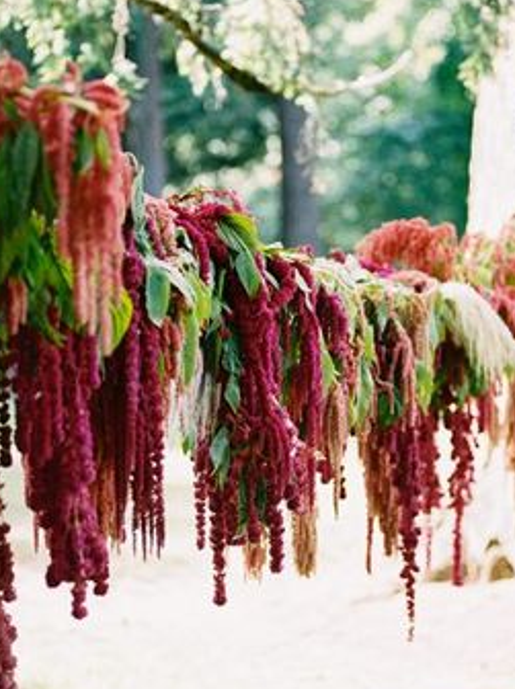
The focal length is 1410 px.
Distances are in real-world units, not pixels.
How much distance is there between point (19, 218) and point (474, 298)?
5.56 feet

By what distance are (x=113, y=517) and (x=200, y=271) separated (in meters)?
0.42

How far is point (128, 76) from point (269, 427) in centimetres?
362

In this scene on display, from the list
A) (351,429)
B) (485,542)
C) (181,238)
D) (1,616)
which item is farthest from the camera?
(485,542)

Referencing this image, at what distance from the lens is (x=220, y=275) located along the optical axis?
2.31 metres

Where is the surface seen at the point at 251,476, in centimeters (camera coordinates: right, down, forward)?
(-1, 23, 240)

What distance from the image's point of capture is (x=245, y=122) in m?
19.9

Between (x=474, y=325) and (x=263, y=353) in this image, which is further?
(x=474, y=325)

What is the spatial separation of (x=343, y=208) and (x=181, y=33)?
21.5 meters

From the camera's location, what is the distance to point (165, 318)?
205cm

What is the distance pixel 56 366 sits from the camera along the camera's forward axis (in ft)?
5.69

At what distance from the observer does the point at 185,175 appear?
20852 mm

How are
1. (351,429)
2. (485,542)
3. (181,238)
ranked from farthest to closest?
(485,542) → (351,429) → (181,238)

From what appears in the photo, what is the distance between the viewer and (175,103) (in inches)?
752

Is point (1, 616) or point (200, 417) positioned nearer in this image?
point (1, 616)

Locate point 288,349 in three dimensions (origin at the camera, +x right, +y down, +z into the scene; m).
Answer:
(0.05, 0.01, 2.52)

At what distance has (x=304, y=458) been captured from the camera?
8.10 ft

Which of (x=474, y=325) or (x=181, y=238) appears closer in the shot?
(x=181, y=238)

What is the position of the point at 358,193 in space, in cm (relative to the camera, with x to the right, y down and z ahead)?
(180, -269, 2523)

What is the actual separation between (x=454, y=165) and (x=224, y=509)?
2195 cm

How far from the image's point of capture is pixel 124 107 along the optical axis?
156cm

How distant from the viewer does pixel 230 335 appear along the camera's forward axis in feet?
7.67

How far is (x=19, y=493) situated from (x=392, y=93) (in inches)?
526
